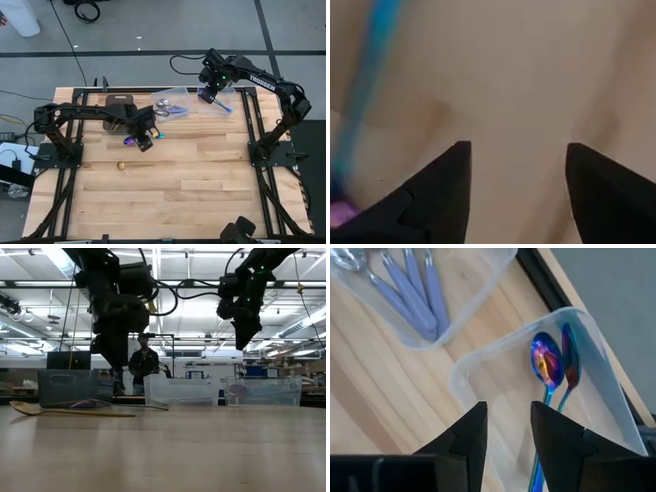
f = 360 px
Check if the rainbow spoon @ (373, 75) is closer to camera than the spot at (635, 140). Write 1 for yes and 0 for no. 1
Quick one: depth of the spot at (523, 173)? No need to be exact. Around 20 centimeters.
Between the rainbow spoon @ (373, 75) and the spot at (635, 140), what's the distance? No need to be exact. I'd say 16 centimeters.
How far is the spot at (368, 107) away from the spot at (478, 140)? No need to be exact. Around 6 centimeters, point to point.
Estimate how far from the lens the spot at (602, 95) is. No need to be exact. About 21 centimeters.
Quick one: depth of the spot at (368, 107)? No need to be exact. 17 centimeters or so.
